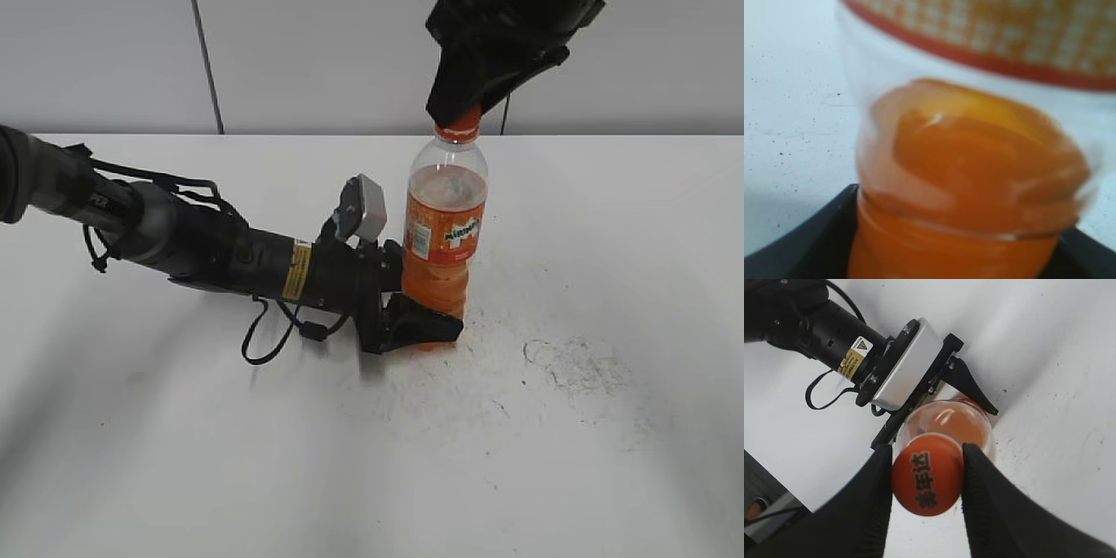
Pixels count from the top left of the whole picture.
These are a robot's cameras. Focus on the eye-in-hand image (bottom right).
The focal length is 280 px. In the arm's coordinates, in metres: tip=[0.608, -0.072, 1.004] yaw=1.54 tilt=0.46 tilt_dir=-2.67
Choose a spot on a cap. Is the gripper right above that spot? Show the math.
Cap: at (927, 480)
Where the gripper would land: (928, 467)
Error right in the image ≈ 0.002 m
Error up in the image ≈ -0.002 m
Image right, in the arm's axes = (cos(yaw), sin(yaw)) = (cos(1.54), sin(1.54)) = (0.031, 1.000)
Image up, in the arm's axes = (-sin(yaw), cos(yaw)) = (-1.000, 0.031)
Move = error right × image right + error up × image up = 0.002 × (0.031, 1.000) + (-0.002) × (-1.000, 0.031) = (0.002, 0.002) m
Goal = tip + move = (0.608, -0.072) + (0.002, 0.002) = (0.610, -0.070) m
Distance to move = √(0.002² + 0.002²) = 0.003 m
Lined up (within 0.02 m)? 0.003 < 0.02, so yes
